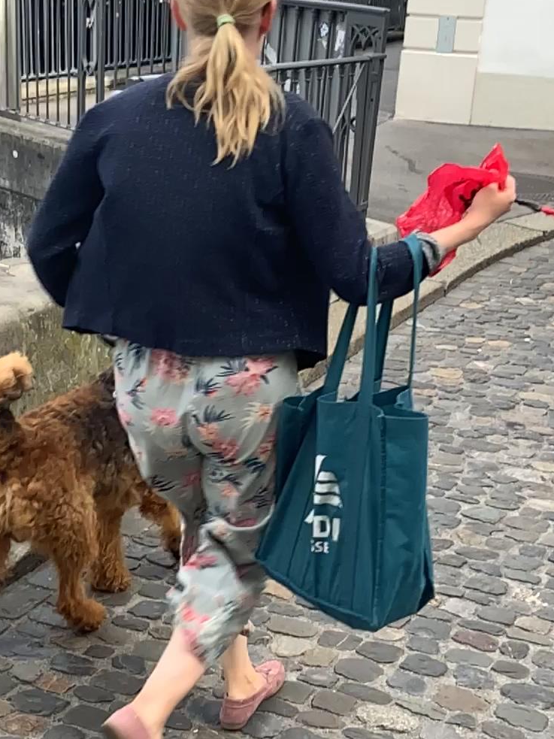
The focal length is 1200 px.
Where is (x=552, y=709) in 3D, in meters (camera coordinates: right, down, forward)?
(0.60, 0.74, 2.57)

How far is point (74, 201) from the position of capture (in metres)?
2.02

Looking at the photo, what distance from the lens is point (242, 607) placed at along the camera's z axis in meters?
2.68

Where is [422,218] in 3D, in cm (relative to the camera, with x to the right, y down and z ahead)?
(24, -25, 205)

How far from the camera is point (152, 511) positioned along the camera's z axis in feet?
7.61

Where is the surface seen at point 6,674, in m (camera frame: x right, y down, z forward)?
(-0.62, 0.69, 2.66)

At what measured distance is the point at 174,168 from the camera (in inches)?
77.1

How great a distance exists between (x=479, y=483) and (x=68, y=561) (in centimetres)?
153

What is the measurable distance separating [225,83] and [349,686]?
1.36 meters

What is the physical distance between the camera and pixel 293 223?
6.54 feet

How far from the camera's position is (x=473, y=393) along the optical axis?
458cm

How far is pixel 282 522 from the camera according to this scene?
2116mm

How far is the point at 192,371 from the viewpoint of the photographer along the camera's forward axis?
6.68 ft

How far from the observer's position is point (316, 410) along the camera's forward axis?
79.4 inches
